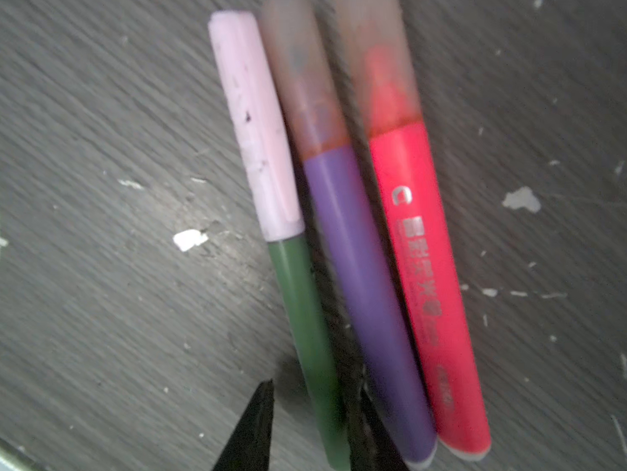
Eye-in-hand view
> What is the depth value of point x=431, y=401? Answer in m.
0.088 m
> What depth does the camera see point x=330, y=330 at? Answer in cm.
9.8 cm
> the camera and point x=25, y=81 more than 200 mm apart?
no
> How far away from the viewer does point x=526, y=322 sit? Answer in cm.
9.3 cm
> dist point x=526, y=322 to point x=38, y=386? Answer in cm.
18.1 cm
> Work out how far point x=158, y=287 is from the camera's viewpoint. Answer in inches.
3.9 in
